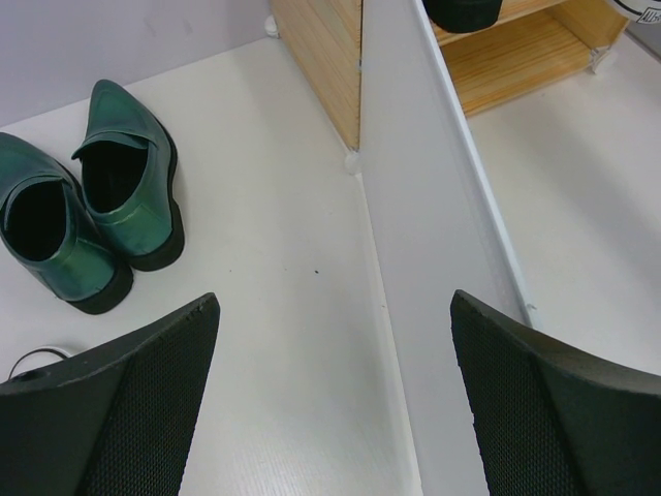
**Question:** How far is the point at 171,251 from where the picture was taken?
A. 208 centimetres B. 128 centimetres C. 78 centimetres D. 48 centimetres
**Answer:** D.

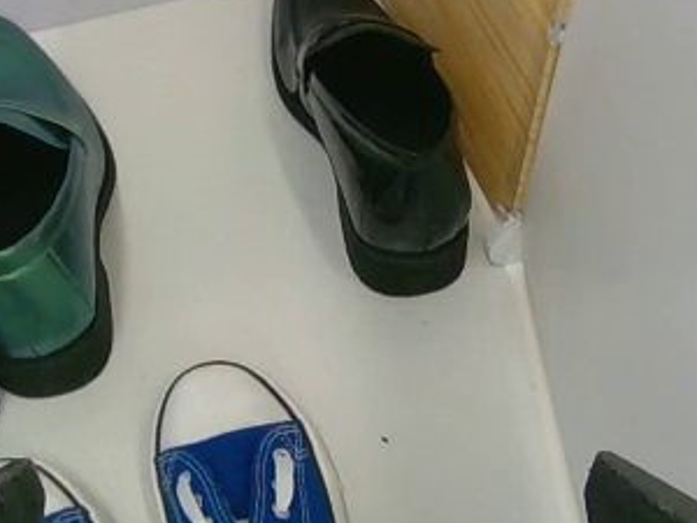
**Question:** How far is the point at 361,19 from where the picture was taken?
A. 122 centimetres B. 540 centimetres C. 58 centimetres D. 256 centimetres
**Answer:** C.

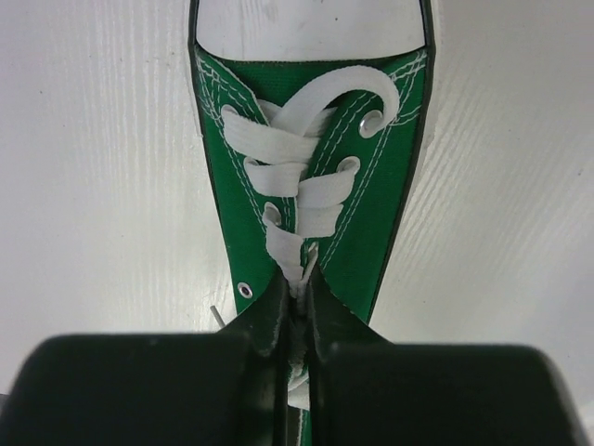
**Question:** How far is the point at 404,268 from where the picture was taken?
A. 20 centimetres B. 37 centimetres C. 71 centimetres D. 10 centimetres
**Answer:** A.

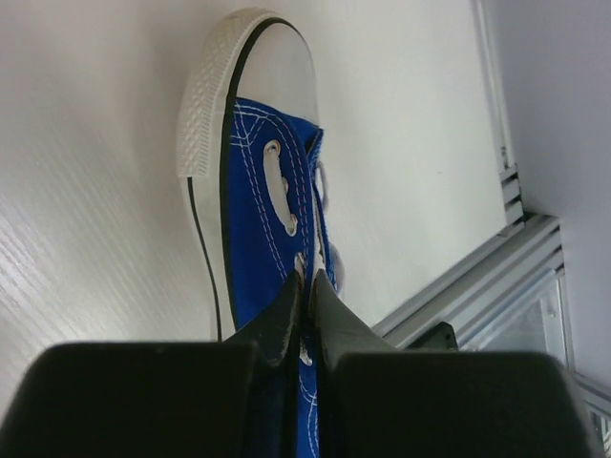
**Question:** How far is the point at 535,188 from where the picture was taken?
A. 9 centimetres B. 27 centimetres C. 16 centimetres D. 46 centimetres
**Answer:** D.

